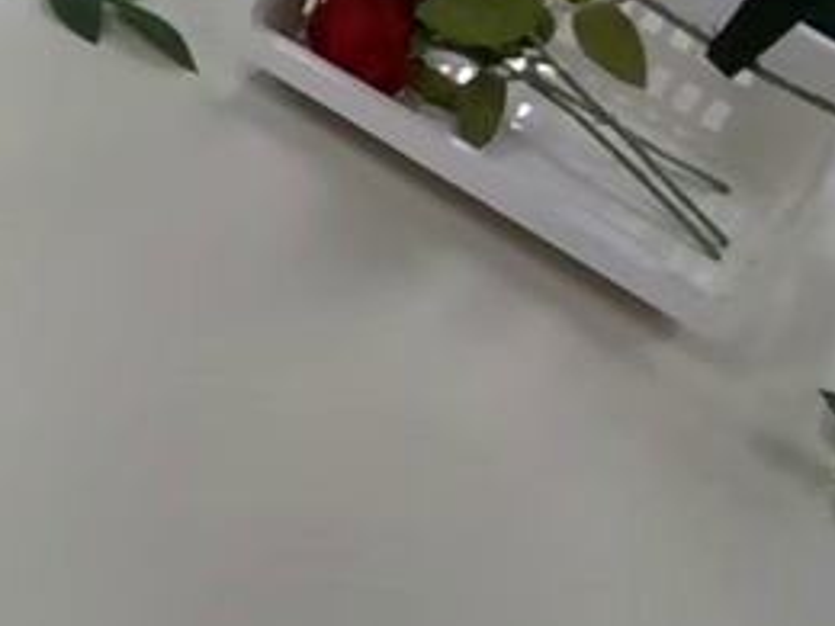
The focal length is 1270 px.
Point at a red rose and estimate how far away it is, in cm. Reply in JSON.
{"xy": [367, 30], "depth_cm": 75.0}
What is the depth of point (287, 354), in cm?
61.4
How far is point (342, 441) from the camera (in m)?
0.583
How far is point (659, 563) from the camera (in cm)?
59.5
